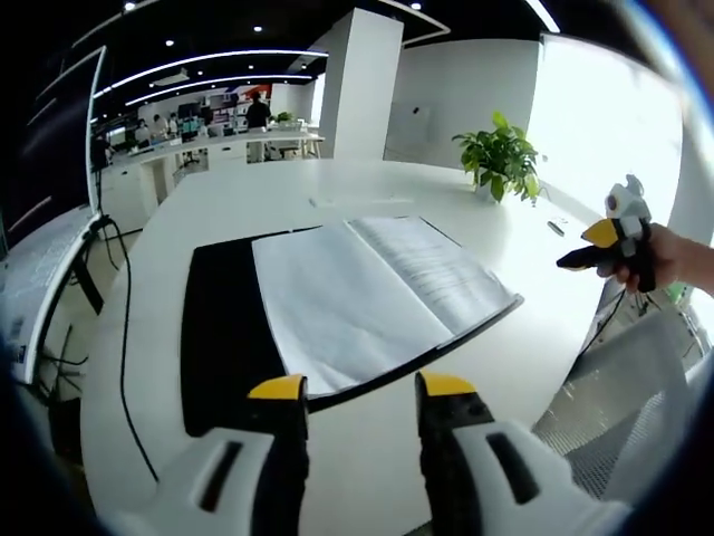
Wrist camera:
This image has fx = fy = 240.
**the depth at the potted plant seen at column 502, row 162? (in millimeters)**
696 mm

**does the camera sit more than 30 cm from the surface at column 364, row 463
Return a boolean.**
False

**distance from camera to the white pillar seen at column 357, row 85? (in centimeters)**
219.9 cm

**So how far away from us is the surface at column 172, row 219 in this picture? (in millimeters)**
429 mm

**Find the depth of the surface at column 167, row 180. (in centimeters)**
215.5 cm

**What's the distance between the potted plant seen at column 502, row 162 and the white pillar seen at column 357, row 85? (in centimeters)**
240.6 cm

